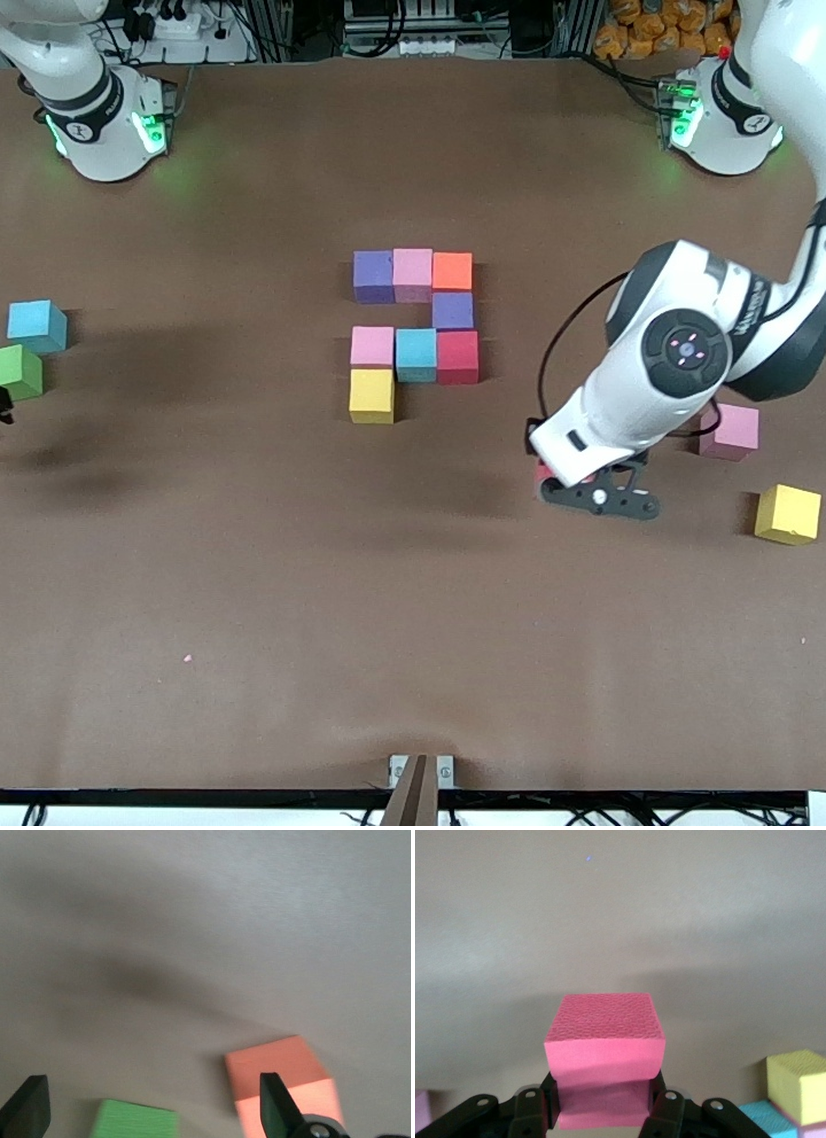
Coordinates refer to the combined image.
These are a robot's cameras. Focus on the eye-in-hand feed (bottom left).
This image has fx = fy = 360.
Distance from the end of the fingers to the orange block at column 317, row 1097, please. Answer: 10.4 centimetres
